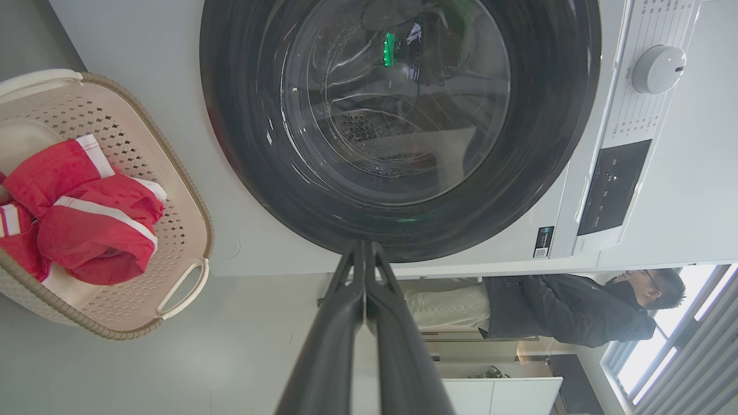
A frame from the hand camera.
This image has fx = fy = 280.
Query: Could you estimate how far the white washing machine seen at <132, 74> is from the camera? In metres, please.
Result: roughly 0.365 metres
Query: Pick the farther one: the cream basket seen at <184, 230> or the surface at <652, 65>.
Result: the cream basket seen at <184, 230>
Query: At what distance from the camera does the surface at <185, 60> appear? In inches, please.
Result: roughly 13.7 inches
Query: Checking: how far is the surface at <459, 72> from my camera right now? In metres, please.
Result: roughly 0.358 metres
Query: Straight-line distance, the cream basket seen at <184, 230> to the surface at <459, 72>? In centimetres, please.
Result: roughly 45.9 centimetres
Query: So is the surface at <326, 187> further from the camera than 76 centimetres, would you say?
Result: no
